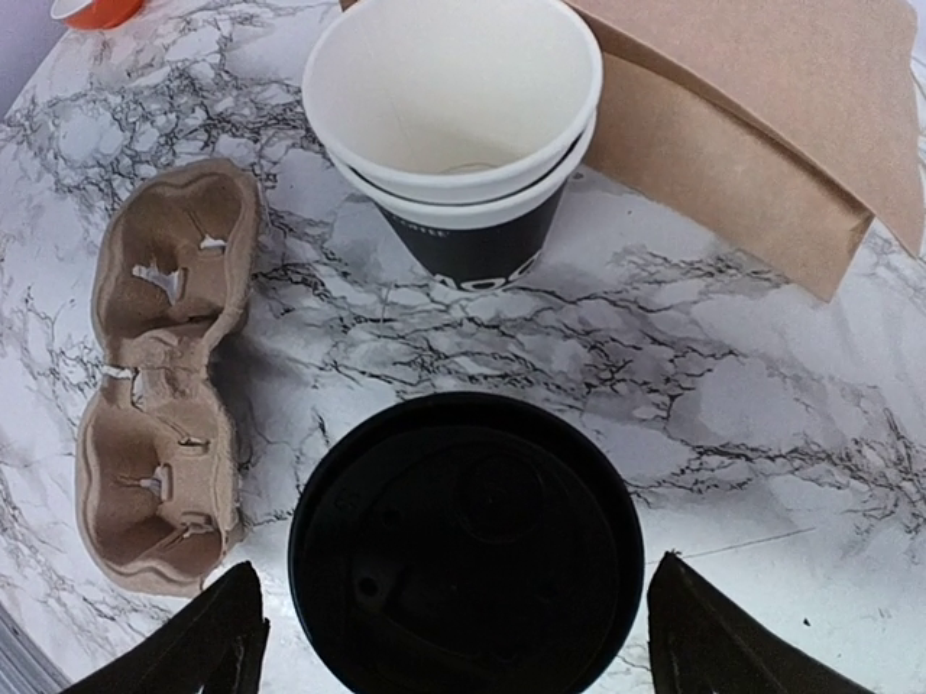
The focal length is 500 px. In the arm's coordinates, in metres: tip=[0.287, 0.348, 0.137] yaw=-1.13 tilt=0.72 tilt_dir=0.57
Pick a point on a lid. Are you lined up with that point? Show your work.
Lid: at (468, 542)
Where the gripper would land, going straight down: (459, 589)
Error right in the picture ≈ 0.002 m
Error up in the picture ≈ 0.010 m
Picture right, in the arm's axes = (cos(yaw), sin(yaw)) = (cos(-1.13), sin(-1.13)) = (0.427, -0.904)
Picture up, in the arm's axes = (-sin(yaw), cos(yaw)) = (0.904, 0.427)
Move = error right * picture right + error up * picture up = 0.002 * (0.427, -0.904) + 0.010 * (0.904, 0.427) = (0.010, 0.002) m
Goal = tip + move = (0.287, 0.348) + (0.010, 0.002) = (0.297, 0.350) m
Length of the move = sqrt(0.010^2 + 0.002^2) = 0.010 m
Lined up (within 0.02 m)? 0.010 < 0.02, so yes
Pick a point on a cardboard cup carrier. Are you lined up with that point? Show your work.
Cardboard cup carrier: at (155, 440)
Where the gripper would land, going straight down: (459, 589)
Error right in the picture ≈ -0.179 m
Error up in the picture ≈ 0.037 m
Picture right, in the arm's axes = (cos(yaw), sin(yaw)) = (cos(-1.13), sin(-1.13)) = (0.427, -0.904)
Picture up, in the arm's axes = (-sin(yaw), cos(yaw)) = (0.904, 0.427)
Move = error right * picture right + error up * picture up = -0.179 * (0.427, -0.904) + 0.037 * (0.904, 0.427) = (-0.043, 0.178) m
Goal = tip + move = (0.287, 0.348) + (-0.043, 0.178) = (0.244, 0.526) m
Length of the move = sqrt((-0.043)^2 + 0.178^2) = 0.183 m
Lined up (within 0.02 m)? 0.183 >= 0.02, so no
